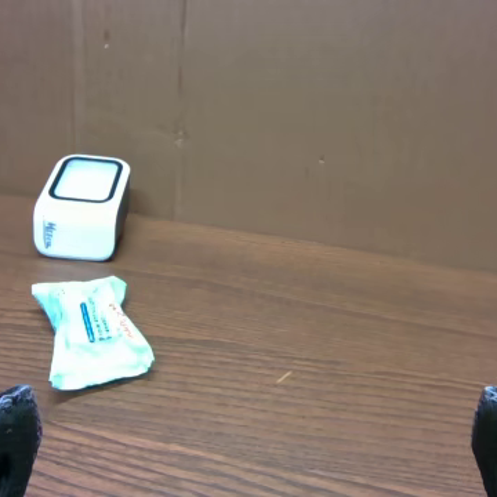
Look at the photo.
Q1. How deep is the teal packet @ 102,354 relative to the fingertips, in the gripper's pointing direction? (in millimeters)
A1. 198 mm from the fingertips.

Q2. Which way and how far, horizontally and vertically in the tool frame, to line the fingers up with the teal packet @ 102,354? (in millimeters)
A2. You'd move 114 mm to the left and 140 mm down.

